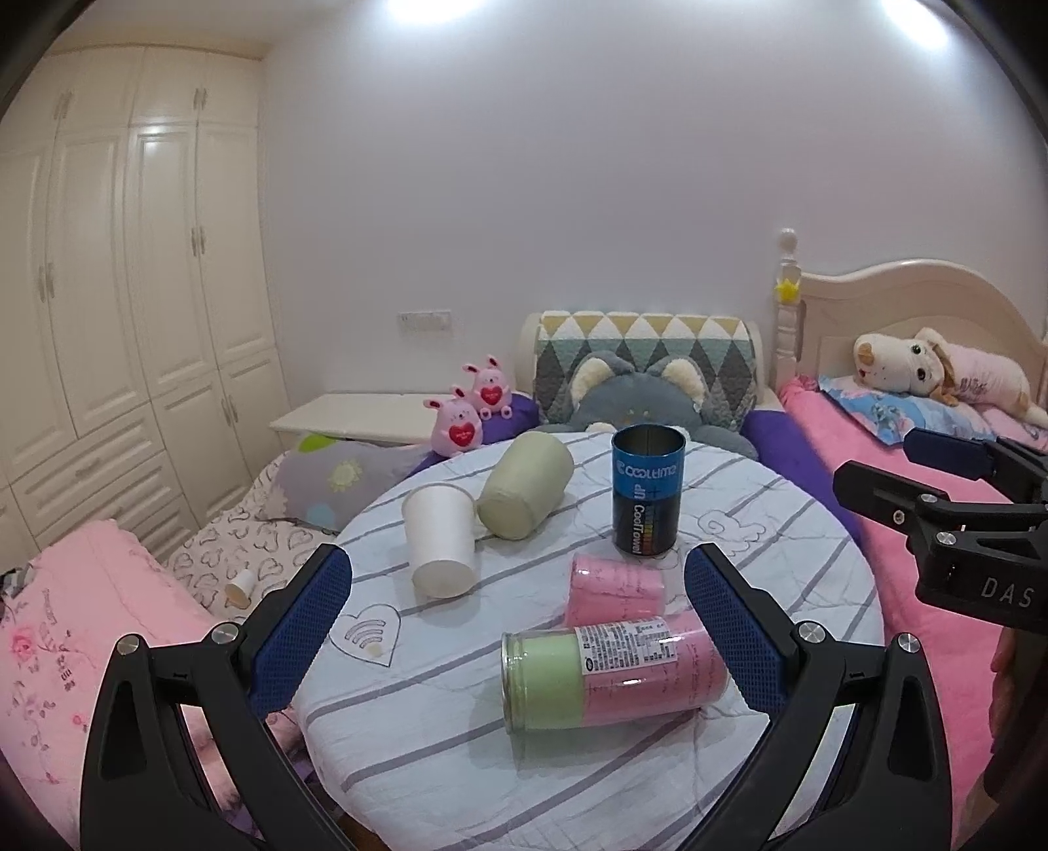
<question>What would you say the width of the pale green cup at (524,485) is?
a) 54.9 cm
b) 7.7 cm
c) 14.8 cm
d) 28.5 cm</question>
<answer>b)</answer>
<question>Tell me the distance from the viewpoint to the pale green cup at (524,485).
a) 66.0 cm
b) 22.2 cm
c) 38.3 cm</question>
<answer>c)</answer>
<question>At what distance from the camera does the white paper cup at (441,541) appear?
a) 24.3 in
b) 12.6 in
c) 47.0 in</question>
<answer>b)</answer>
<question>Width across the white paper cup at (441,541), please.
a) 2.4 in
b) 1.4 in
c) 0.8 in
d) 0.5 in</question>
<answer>a)</answer>
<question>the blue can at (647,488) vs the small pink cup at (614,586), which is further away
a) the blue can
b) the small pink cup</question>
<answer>a)</answer>
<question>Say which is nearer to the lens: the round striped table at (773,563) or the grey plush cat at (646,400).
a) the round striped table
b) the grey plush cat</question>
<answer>a)</answer>
